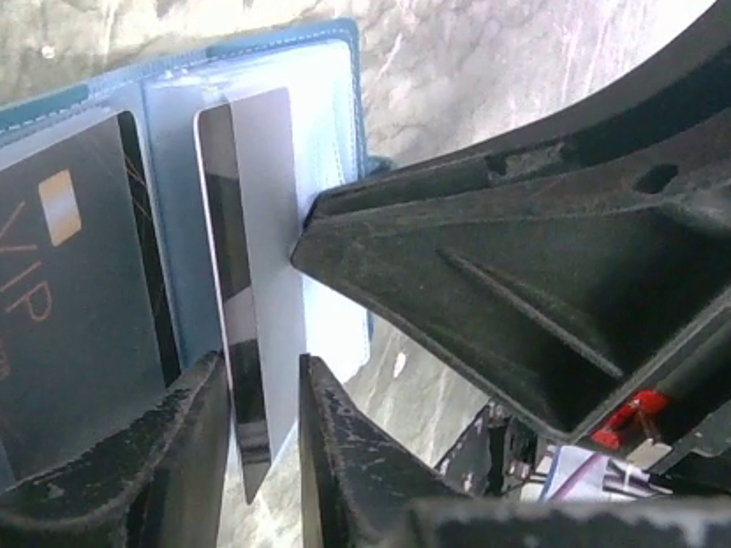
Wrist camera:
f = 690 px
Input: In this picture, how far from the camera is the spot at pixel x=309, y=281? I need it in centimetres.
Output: 18.2 centimeters
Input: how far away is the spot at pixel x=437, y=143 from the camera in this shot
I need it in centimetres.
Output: 26.7 centimeters
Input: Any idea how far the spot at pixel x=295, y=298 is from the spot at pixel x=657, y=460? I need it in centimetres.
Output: 9.3 centimeters
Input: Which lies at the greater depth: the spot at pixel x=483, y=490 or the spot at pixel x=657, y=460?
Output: the spot at pixel x=483, y=490
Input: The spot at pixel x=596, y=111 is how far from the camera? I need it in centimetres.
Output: 16.9 centimeters
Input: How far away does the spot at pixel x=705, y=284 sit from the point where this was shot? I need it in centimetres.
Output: 14.7 centimeters
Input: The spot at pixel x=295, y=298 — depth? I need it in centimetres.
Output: 17.5 centimeters
